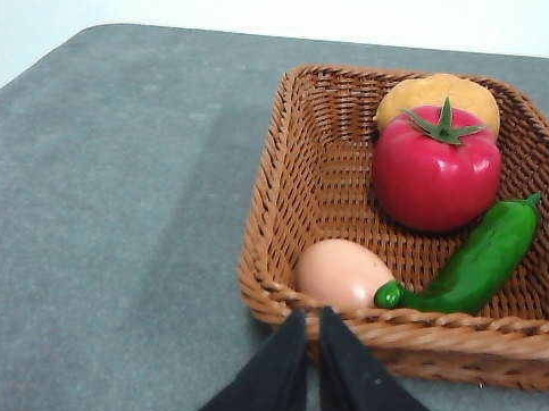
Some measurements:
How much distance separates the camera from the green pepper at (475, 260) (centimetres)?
27.1 cm from the camera.
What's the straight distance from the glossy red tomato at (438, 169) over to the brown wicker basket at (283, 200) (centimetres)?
Approximately 9.2 cm.
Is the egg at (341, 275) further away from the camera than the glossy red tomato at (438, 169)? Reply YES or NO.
NO
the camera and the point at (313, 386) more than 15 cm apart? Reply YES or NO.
YES
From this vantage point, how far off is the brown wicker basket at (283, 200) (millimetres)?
Around 283 mm.
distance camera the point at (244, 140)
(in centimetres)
It's roughly 45.1 cm from the lens.
